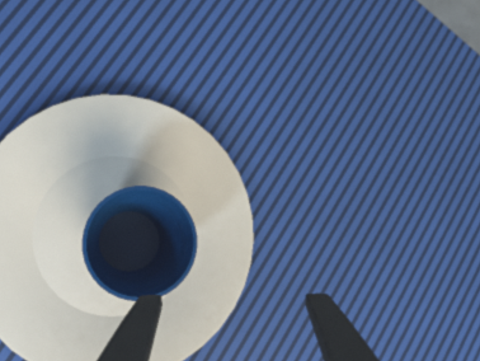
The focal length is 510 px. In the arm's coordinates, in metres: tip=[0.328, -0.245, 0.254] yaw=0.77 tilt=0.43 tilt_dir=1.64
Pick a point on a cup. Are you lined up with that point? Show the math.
Cup: at (139, 243)
Going straight down, the gripper lands at: (122, 253)
Offset right in the picture ≈ 0.015 m
Offset up in the picture ≈ 0.008 m
Picture right, in the arm's axes = (cos(yaw), sin(yaw)) = (cos(0.77), sin(0.77)) = (0.718, 0.696)
Picture up, in the arm's axes = (-sin(yaw), cos(yaw)) = (-0.696, 0.718)
Move = offset right × picture right + offset up × picture up = 0.015 × (0.718, 0.696) + 0.008 × (-0.696, 0.718) = (0.005, 0.016) m
New position = tip + move = (0.328, -0.245) + (0.005, 0.016) = (0.333, -0.229) m
Distance to move = √(0.005² + 0.016²) = 0.017 m
Lined up (within 0.02 m)? 0.017 < 0.02, so yes
